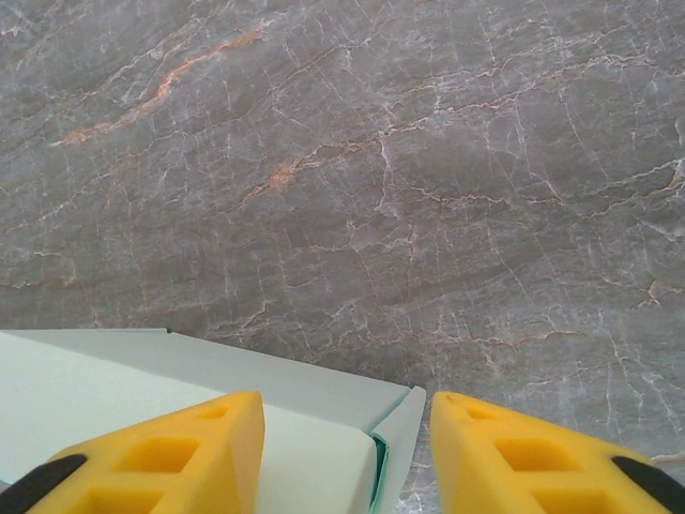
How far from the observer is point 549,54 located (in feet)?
0.70

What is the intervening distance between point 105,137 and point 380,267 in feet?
0.70

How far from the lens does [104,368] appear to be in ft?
0.48

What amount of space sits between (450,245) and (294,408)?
121mm

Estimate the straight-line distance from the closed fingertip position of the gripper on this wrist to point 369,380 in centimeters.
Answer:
11.6

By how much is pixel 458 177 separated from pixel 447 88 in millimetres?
51

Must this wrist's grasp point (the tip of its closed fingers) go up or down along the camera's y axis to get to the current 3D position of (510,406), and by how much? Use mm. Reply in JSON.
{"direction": "down", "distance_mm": 35}

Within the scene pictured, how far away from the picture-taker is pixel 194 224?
0.25 metres

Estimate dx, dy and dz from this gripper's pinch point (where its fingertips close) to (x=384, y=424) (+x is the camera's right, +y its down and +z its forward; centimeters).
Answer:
(1.1, 1.8, 3.6)

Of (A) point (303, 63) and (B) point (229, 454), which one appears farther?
(A) point (303, 63)

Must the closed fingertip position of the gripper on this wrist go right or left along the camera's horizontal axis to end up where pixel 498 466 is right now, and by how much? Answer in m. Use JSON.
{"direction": "right", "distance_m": 0.022}

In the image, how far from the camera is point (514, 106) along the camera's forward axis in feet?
0.70

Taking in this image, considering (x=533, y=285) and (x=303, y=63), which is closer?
(x=533, y=285)

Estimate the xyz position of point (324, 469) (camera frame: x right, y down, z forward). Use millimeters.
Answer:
(-6, 57, 109)

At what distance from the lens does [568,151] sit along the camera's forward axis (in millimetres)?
203

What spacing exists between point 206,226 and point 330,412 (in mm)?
161

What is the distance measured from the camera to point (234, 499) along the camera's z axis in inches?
2.84

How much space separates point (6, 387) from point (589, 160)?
257 millimetres

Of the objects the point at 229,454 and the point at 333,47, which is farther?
the point at 333,47

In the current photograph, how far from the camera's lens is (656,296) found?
0.599ft

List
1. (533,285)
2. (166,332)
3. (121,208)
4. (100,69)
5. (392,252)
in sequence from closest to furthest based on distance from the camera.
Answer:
(533,285) → (392,252) → (166,332) → (121,208) → (100,69)

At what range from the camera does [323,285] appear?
0.739ft

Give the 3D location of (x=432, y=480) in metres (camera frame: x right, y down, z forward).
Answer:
(0.040, 0.106, 0.194)

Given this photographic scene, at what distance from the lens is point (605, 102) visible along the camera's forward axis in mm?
202

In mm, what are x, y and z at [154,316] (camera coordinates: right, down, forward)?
(-116, 38, 251)

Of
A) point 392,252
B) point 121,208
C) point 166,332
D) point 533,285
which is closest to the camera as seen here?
point 533,285

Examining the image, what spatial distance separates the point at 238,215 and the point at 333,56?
11.0 centimetres
